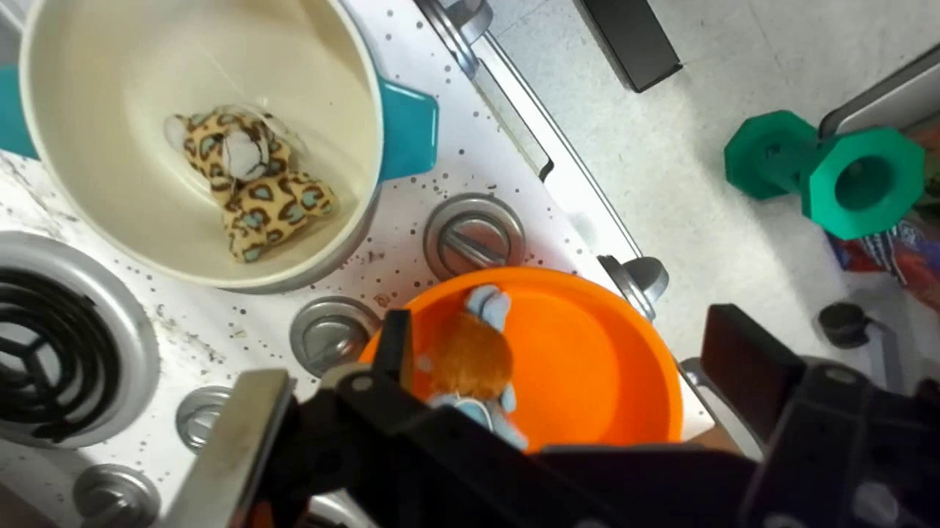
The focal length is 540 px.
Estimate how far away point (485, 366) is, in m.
0.26
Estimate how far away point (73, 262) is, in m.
0.29
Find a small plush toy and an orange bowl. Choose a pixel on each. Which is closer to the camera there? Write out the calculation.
Small plush toy: pixel (269, 196), depth ~ 22.9 cm
Orange bowl: pixel (595, 376), depth ~ 29.1 cm
Depths: 22.9 < 29.1
Closer: small plush toy
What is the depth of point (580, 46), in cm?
79.6
